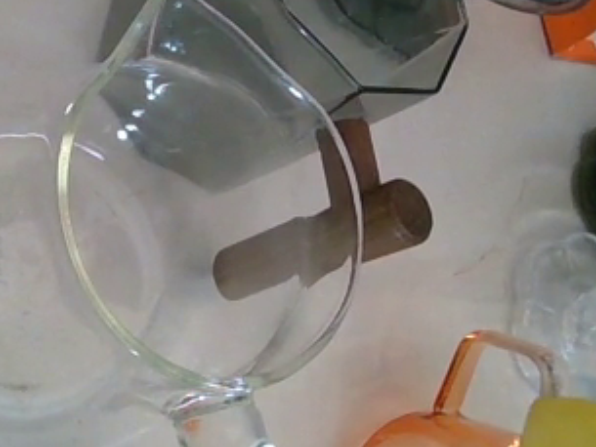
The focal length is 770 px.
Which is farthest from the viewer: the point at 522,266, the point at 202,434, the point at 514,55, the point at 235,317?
the point at 514,55

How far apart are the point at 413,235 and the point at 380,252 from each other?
0.012 meters

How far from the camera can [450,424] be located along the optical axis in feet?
0.978

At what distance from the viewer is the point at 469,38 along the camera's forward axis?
41.6cm

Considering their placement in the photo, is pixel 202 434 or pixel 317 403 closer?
pixel 202 434

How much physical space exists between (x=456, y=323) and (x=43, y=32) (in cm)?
22.1

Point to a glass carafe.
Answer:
[204, 215]

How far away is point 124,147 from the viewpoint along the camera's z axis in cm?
26.9

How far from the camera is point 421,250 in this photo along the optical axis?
358 mm

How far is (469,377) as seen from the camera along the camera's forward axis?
1.042ft

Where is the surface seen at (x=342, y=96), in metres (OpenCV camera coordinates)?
(0.012, -0.036, 0.216)

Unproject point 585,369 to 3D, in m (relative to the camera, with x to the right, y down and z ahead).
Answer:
(0.136, 0.069, 0.400)

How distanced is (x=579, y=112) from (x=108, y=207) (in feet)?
1.028

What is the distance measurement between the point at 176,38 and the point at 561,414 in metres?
0.122

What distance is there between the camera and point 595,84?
0.486m

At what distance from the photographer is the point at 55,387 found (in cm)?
23.8

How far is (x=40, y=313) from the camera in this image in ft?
0.784

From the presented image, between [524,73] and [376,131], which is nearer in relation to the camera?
[376,131]
